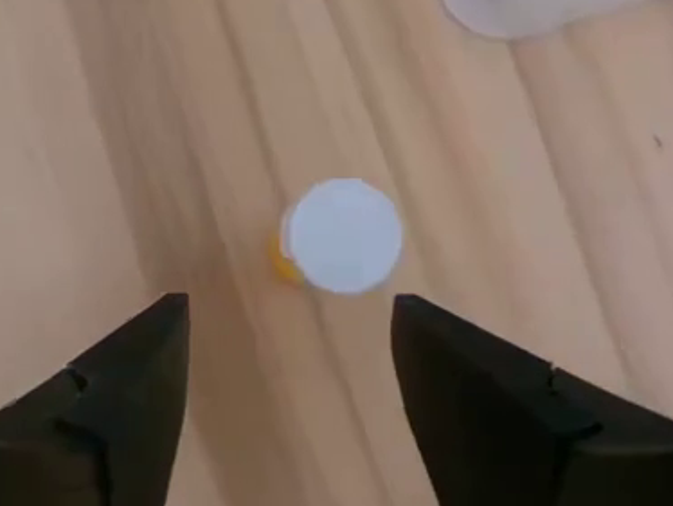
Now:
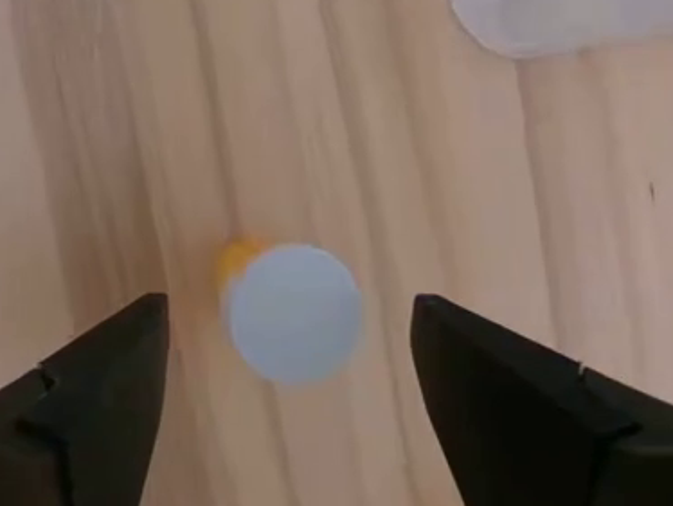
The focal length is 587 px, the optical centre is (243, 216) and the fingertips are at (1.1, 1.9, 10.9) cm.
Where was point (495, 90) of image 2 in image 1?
[493, 69]
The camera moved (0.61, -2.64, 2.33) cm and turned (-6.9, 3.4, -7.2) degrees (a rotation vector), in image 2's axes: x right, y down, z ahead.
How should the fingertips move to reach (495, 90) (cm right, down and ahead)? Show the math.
Match in image 1: (493, 69)
Lens distortion: small
Corrected for the turn = (493, 69) rotated by (6.9, -3.4, 7.2) degrees = (482, 27)
Parallax in y = 27 - 90 = -63 px
Pixels from centre = 27 - 216 = -189 px
Depth = (focal length · move down - pixels from centre · move ahead) / parallax = (587 · (-2.64) - (-189) · 2.33) / (-63) = (-1549.68 - (-440.37)) / (-63) = -1109.31 / (-63) = 17.6 cm
Right of the camera = (x - centre x) · depth / focal length = (495 - 243) · 17.6 / 587 = 7.6 cm
Down from the camera = (y - centre y) · depth / focal length = (90 - 216) · 17.6 / 587 = -3.8 cm
From the fingertips = (right, down, depth) - fingertips = (7.6, -3.8, 17.6) - (1.1, 1.9, 10.9) = (6.5, -5.7, 6.7) cm
Between the fingers? no
